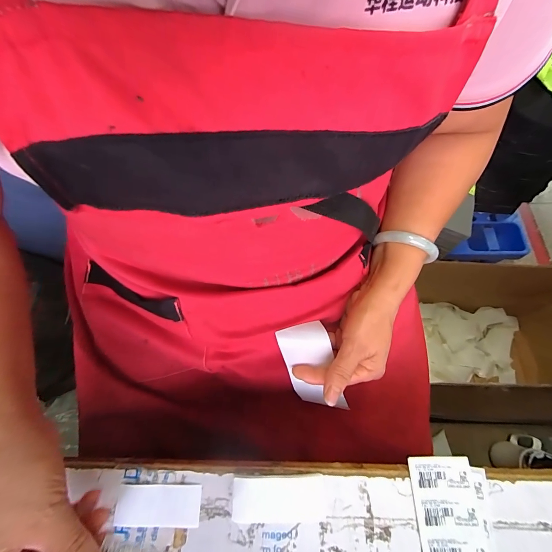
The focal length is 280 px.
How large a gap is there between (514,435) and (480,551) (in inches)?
27.51

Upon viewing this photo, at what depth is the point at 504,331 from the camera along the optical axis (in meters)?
0.97

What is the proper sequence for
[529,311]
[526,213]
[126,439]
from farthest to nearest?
1. [526,213]
2. [529,311]
3. [126,439]

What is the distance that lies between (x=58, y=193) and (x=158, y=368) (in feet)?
0.72

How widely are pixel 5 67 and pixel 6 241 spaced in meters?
0.24

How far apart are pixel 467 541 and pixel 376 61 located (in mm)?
346

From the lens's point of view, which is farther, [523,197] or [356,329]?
[523,197]

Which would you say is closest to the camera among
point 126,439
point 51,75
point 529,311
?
point 51,75

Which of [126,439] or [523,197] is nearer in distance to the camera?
[126,439]

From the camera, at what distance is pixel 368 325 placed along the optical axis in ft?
0.88

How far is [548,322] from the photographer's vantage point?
2.888 ft

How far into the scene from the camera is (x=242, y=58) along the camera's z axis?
126 millimetres

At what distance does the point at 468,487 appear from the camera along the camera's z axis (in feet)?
0.78

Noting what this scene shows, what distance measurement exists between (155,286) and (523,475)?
0.37m

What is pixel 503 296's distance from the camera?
0.93 m

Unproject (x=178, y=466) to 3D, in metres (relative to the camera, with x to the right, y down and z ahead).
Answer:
(-0.090, 0.176, 0.257)

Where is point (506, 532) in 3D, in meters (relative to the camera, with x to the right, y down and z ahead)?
(0.187, 0.208, 0.226)

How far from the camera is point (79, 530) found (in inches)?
7.59

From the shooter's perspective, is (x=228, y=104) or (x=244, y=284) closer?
(x=228, y=104)

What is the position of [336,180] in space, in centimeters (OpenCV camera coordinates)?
(4.1, -6.5, 18.9)

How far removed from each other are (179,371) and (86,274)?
15.1 centimetres

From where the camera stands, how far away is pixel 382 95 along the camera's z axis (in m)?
0.15

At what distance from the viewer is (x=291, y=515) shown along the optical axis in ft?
0.78
